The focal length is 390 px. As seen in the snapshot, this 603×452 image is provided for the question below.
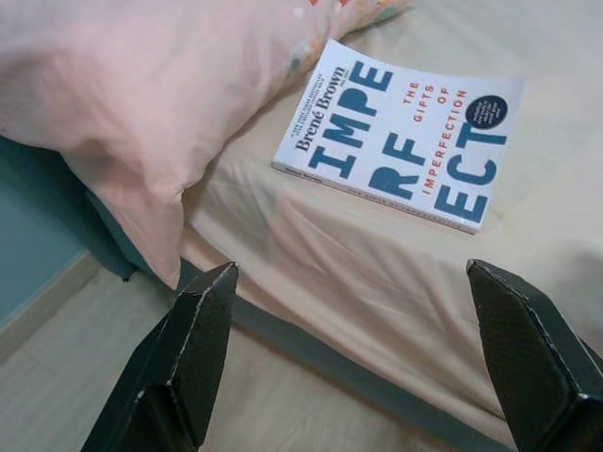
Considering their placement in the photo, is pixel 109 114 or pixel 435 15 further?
pixel 435 15

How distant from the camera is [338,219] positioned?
0.331 metres

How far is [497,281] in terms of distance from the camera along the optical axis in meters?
0.096

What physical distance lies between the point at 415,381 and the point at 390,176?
0.690 feet

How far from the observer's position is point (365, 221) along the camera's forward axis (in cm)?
32.8

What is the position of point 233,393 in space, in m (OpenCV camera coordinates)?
(-0.139, 0.310, 0.695)

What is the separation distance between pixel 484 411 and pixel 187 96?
0.389m

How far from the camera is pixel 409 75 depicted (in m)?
0.376

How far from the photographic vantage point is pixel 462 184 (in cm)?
33.0

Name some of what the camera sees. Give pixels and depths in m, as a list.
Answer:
- book [401,131]: 0.356 m

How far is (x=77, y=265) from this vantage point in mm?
816

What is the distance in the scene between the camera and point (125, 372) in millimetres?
70

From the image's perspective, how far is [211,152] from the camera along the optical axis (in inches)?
12.86

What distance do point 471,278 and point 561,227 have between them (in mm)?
284

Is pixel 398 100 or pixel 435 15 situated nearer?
pixel 398 100

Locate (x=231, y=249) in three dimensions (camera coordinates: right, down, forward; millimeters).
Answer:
(-83, 25, 407)

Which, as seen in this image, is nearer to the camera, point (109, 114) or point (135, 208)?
point (109, 114)

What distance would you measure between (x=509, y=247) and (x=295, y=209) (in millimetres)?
185
